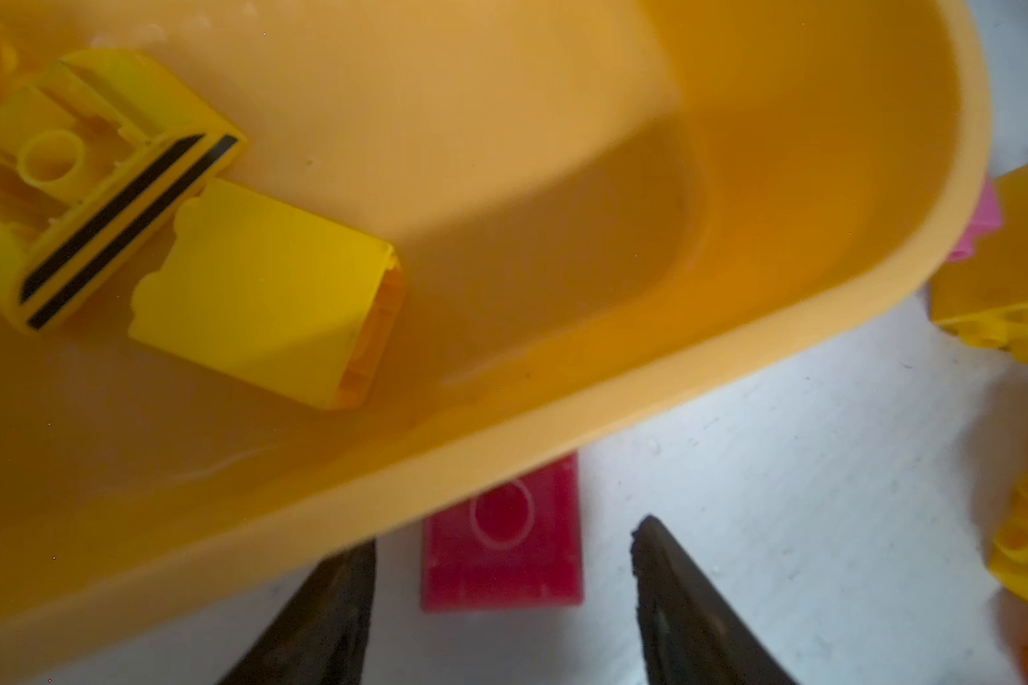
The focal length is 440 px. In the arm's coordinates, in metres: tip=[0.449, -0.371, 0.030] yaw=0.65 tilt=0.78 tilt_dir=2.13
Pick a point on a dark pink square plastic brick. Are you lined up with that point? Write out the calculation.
Dark pink square plastic brick: at (503, 542)
Where the gripper would land if lowered straight down: (499, 541)
Gap right in the picture: about 0.001 m
Gap up in the picture: about 0.001 m
Picture right, in the arm's axes = (cos(yaw), sin(yaw)) = (cos(0.65), sin(0.65)) = (0.796, 0.605)
Picture up, in the arm's axes = (-sin(yaw), cos(yaw)) = (-0.605, 0.796)
Move = gap right * picture right + gap up * picture up = 0.001 * (0.796, 0.605) + 0.001 * (-0.605, 0.796) = (0.000, 0.001) m
Target = tip + move = (0.449, -0.371) + (0.000, 0.001) = (0.449, -0.370) m
Length of the move = sqrt(0.000^2 + 0.001^2) = 0.001 m
Lined up (within 0.02 m)? 0.001 < 0.02, so yes
